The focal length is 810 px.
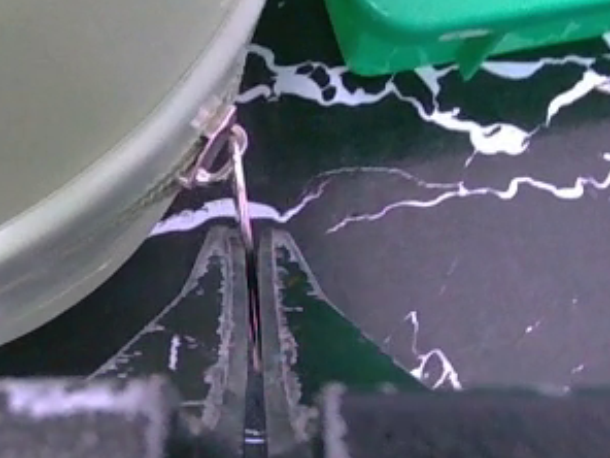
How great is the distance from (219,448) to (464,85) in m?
0.25

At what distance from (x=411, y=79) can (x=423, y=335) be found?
0.09m

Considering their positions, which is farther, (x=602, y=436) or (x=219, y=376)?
(x=219, y=376)

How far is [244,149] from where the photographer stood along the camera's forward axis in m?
0.26

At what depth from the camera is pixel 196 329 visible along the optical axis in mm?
97

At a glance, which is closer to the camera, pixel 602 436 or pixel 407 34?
pixel 602 436

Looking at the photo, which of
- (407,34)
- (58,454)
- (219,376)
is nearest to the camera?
(58,454)

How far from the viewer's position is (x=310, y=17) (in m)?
0.28

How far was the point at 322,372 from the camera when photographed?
85 mm

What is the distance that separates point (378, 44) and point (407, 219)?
0.188 ft

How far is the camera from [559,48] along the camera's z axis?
0.29 metres

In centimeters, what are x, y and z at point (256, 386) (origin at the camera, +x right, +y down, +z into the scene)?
(-0.5, 1.6, 8.4)

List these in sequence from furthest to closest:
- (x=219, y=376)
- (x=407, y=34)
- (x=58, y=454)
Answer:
1. (x=407, y=34)
2. (x=219, y=376)
3. (x=58, y=454)

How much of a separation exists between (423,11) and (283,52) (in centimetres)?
7.0

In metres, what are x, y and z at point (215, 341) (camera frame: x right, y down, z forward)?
(-0.010, 0.013, 0.094)

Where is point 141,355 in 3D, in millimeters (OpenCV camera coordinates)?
(-18, 14, 90)

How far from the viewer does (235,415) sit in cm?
7.3

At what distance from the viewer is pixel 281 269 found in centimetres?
12.1

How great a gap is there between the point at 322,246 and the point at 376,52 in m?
0.06

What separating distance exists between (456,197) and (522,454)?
0.785 ft

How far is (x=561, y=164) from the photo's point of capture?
28.0cm

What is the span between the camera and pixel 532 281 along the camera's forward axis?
26.6cm

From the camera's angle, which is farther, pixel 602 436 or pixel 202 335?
pixel 202 335
